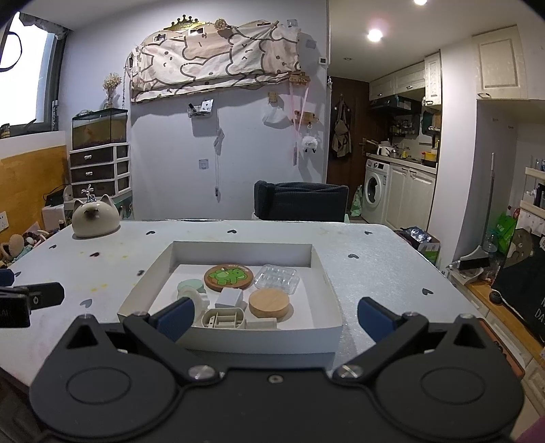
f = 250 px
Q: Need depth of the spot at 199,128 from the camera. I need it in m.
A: 1.25 m
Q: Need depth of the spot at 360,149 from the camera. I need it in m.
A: 3.27 m
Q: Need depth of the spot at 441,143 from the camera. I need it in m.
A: 1.62 m
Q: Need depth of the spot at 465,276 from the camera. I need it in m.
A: 1.39 m
